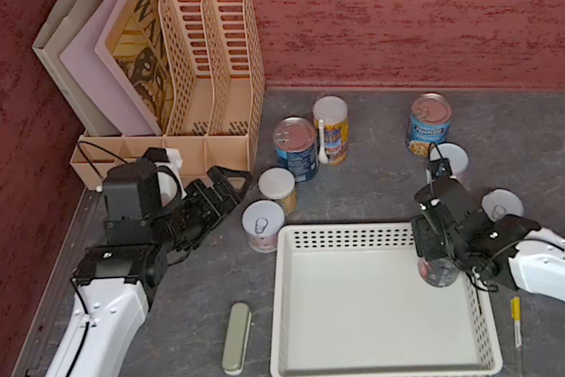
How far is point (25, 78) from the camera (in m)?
0.90
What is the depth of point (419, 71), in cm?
123.3
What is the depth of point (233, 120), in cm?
117.2
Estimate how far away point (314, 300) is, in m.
0.90
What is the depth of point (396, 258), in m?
0.95
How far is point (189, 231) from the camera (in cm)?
70.3
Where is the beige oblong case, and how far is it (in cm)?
(240, 316), 85.7 cm
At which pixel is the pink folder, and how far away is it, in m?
(91, 58), 0.881 m
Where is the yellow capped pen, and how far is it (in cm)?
(517, 302), 89.9 cm
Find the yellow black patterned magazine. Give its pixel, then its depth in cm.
(140, 43), 100.4 cm
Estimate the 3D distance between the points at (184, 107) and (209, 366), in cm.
55.3
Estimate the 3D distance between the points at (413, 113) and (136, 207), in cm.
59.2
